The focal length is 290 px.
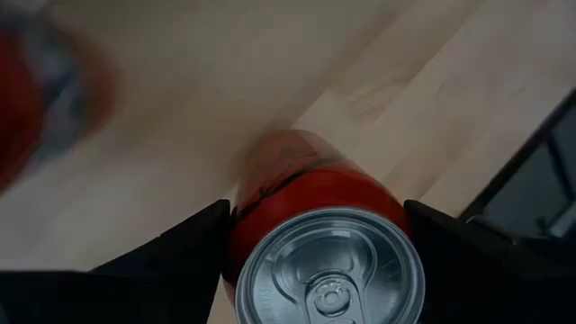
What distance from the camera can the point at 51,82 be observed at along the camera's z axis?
0.153m

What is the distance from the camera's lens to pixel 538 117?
11.33 inches

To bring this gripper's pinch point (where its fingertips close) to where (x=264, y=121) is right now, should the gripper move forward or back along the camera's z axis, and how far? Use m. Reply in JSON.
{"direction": "forward", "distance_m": 0.088}

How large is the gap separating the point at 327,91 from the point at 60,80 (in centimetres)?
15.8

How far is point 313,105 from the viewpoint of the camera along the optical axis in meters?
0.206

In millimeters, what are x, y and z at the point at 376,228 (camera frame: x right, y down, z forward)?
(26, 19, 87)

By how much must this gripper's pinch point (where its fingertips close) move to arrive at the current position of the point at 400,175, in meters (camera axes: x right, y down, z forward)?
(0.084, -0.010, 0.139)

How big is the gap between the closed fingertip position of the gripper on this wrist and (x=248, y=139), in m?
0.102

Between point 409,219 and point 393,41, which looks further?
point 393,41

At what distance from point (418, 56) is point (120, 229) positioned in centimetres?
24.6

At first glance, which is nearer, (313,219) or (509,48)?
(313,219)

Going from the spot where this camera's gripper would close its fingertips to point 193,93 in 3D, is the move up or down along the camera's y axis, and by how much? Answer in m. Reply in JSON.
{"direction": "up", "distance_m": 0.063}

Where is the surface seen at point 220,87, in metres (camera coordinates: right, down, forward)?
(-0.044, -0.048, 0.182)

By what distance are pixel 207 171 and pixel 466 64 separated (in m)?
0.226

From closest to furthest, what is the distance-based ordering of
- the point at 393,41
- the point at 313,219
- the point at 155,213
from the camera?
1. the point at 313,219
2. the point at 155,213
3. the point at 393,41

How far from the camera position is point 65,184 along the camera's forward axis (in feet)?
0.547

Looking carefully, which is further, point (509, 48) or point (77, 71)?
point (509, 48)

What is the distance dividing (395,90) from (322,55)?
6.8cm

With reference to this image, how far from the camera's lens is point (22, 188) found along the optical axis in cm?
16.0

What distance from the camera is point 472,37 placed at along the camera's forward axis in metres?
0.236

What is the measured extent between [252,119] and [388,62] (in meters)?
0.111

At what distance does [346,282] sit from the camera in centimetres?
8.8

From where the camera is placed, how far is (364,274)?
0.091 metres

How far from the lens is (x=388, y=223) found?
8.6 cm

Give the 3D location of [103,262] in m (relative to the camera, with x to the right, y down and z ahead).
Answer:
(-0.119, 0.062, 0.185)

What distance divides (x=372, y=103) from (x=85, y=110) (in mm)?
187

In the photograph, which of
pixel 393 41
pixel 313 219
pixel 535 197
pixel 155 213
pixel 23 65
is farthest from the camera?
pixel 535 197
